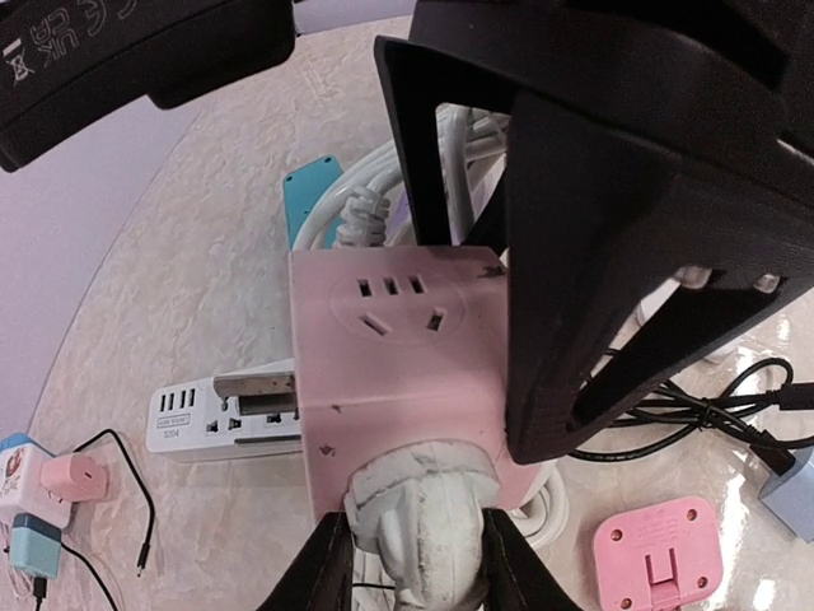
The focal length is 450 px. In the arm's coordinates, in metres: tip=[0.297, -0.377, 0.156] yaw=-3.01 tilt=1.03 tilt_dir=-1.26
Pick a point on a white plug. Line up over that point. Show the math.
White plug: pixel (420, 516)
Going straight down, the gripper lands at: (414, 528)
Error right in the image ~ 0.007 m
Error up in the image ~ 0.001 m
Image right, in the arm's axes = (cos(yaw), sin(yaw)) = (cos(-3.01), sin(-3.01)) = (-0.991, -0.131)
Image up, in the arm's axes = (-sin(yaw), cos(yaw)) = (0.131, -0.991)
Move = error right * image right + error up * image up = 0.007 * (-0.991, -0.131) + 0.001 * (0.131, -0.991) = (-0.007, -0.002) m
New position = tip + move = (0.297, -0.377) + (-0.007, -0.002) = (0.290, -0.379) m
Distance to move = sqrt((-0.007)**2 + (-0.002)**2) = 0.007 m
Lined up before the move (within 0.02 m)? 0.007 < 0.02, so yes
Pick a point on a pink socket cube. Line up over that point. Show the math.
Pink socket cube: pixel (394, 357)
Going straight down, the gripper lands at: (414, 528)
Error right in the image ~ 0.006 m (measured in the arm's xy plane; from this camera angle, the point appears left of the landing spot)
Error up in the image ~ 0.029 m
Image right, in the arm's axes = (cos(yaw), sin(yaw)) = (cos(-3.01), sin(-3.01)) = (-0.991, -0.131)
Image up, in the arm's axes = (-sin(yaw), cos(yaw)) = (0.131, -0.991)
Move = error right * image right + error up * image up = 0.006 * (-0.991, -0.131) + 0.029 * (0.131, -0.991) = (-0.002, -0.030) m
New position = tip + move = (0.297, -0.377) + (-0.002, -0.030) = (0.295, -0.407) m
Distance to move = sqrt((-0.002)**2 + (-0.030)**2) = 0.030 m
Lined up before the move (within 0.02 m)? 0.030 >= 0.02, so no
